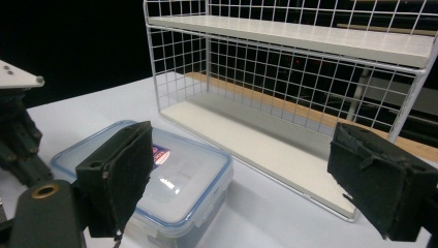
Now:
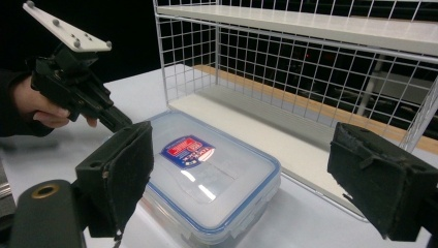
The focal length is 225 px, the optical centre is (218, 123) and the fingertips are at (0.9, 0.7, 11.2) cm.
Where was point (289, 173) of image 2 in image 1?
[277, 176]
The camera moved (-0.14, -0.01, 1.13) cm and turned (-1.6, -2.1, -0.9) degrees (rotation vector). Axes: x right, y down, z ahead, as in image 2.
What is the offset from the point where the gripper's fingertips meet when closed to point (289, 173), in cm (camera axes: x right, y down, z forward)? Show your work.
In image 1: (277, 176)
Lens distortion: small
Corrected for the turn = (277, 176) rotated by (1.6, 2.1, 0.9) degrees = (285, 171)
Shift in x = 285 − 289 = -4 px, too small to triangulate
Depth ≈ 31.4 cm
Right of the camera = (x − centre x) × depth / focal length = (289 − 218) × 31.4 / 225 = 9.9 cm
Down from the camera = (y − centre y) × depth / focal length = (173 − 123) × 31.4 / 225 = 7.0 cm
From the fingertips = (right, down, depth) − fingertips = (9.9, 7.0, 31.4) − (0.9, 0.7, 11.2) = (9.0, 6.3, 20.2) cm
Would closing now pinch that exact spot? no
